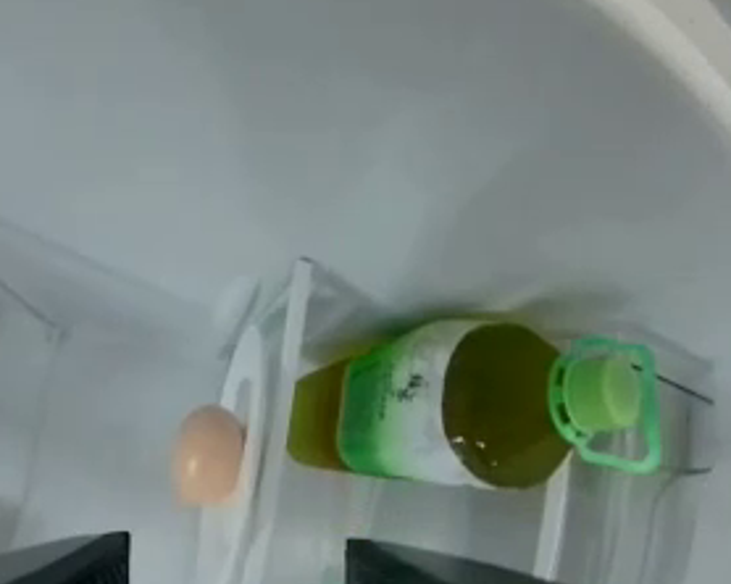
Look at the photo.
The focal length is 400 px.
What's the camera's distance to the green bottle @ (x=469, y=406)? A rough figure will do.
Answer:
Approximately 19 centimetres
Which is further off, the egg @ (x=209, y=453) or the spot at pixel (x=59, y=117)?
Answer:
The egg @ (x=209, y=453)
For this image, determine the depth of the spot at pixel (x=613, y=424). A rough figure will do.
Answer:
Approximately 15 centimetres
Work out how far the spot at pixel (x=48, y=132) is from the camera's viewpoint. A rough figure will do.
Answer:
Approximately 10 centimetres
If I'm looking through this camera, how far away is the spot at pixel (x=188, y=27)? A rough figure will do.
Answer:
Approximately 8 centimetres
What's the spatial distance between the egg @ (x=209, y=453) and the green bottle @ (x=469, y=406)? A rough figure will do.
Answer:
Approximately 13 centimetres
